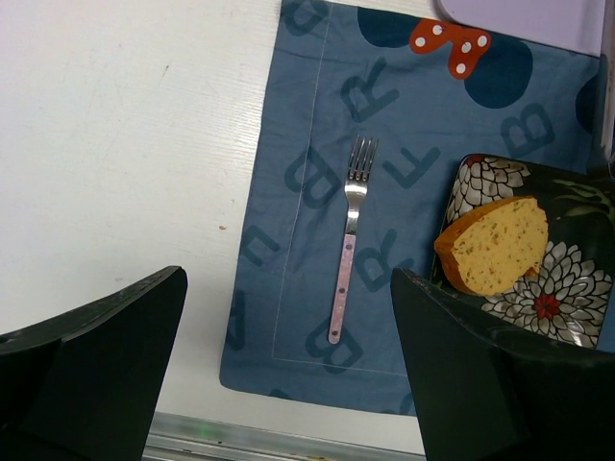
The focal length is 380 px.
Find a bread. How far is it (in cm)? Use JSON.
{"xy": [494, 245], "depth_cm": 36.2}
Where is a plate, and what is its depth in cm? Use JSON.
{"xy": [560, 304], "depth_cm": 40.0}
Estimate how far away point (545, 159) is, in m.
0.393
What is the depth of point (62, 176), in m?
0.376
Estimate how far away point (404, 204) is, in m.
0.389
